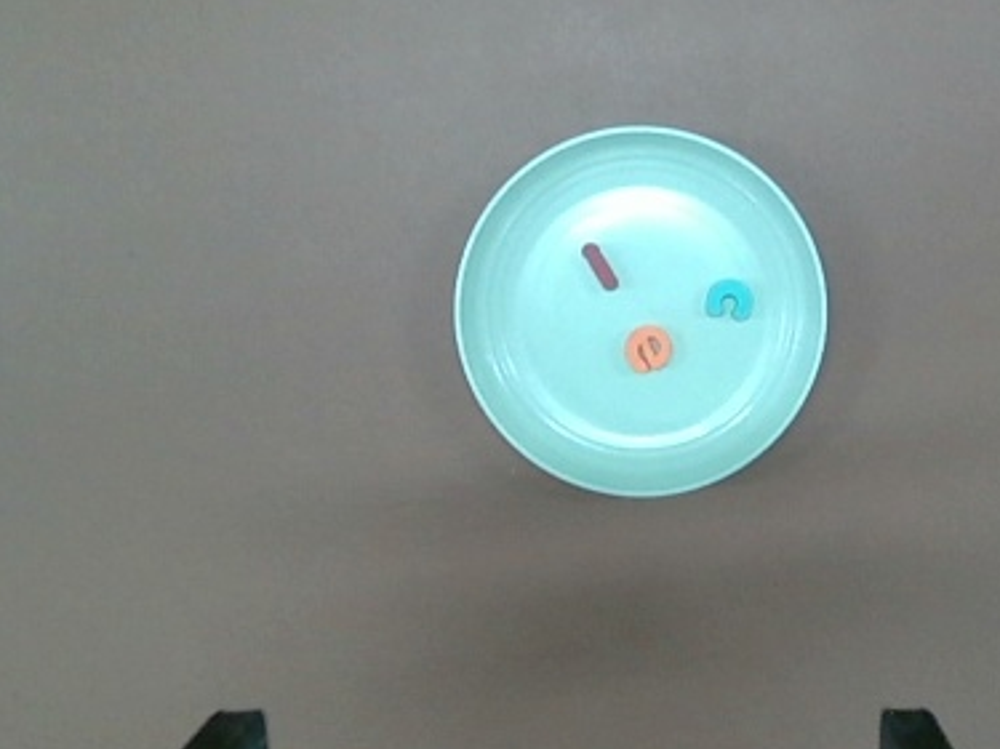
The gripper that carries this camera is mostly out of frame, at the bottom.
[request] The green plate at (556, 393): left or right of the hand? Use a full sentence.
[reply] Horizontally, the green plate at (556, 393) is offset from the gripper to the left.
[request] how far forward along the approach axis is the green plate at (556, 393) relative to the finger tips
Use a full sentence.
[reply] Along the gripper's pointing direction, the green plate at (556, 393) lies ahead of the fingertips by 40.7 centimetres.
